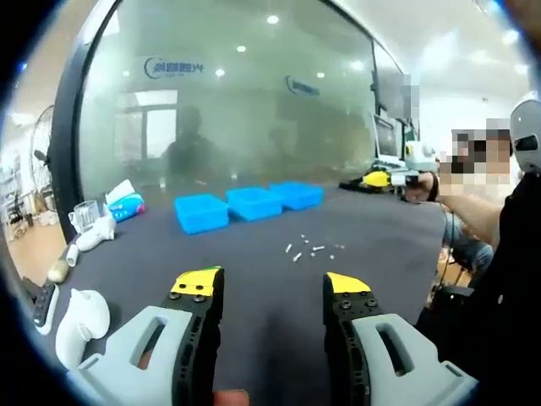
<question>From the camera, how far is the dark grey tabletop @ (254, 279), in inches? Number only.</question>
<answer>9.5</answer>
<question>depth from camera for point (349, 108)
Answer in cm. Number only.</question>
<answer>104.1</answer>
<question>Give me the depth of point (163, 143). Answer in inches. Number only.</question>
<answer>20.9</answer>
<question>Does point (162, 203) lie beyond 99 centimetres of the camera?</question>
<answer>No</answer>
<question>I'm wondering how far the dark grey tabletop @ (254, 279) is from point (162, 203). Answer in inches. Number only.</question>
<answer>20.7</answer>
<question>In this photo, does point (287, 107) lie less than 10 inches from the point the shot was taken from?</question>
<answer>No</answer>
